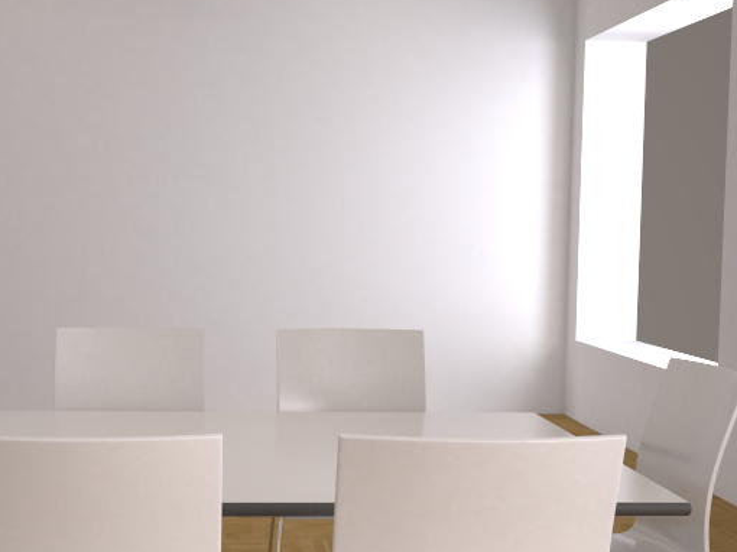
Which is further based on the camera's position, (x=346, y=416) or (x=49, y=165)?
(x=49, y=165)

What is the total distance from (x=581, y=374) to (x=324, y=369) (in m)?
4.54

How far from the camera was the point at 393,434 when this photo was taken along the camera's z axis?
3326 mm

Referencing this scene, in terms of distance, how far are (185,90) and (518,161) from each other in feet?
7.35

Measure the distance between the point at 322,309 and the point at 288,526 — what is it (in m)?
3.31

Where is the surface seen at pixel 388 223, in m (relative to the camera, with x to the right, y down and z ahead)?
(0.12, -0.35, 8.54)

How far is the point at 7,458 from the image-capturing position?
6.48 ft

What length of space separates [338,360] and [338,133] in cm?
453

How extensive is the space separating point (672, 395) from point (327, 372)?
117 cm

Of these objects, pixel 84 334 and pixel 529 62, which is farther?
pixel 529 62

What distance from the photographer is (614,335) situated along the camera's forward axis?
853cm

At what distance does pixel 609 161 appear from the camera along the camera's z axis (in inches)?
334

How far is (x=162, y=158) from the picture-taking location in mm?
8334

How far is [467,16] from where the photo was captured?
28.1 feet

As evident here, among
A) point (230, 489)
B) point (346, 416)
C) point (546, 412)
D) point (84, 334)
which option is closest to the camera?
point (230, 489)

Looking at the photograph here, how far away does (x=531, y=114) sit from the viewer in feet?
28.3

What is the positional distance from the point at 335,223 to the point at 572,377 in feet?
6.12

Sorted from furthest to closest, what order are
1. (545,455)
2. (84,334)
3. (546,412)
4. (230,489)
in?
(546,412)
(84,334)
(230,489)
(545,455)

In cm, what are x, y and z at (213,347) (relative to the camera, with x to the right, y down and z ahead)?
(-103, 47, 842)

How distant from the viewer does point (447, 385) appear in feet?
28.3

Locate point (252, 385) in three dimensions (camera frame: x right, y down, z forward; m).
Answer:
(-0.77, 0.73, 8.47)

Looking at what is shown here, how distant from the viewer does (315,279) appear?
8.49m

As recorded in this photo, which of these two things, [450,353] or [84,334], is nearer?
[84,334]
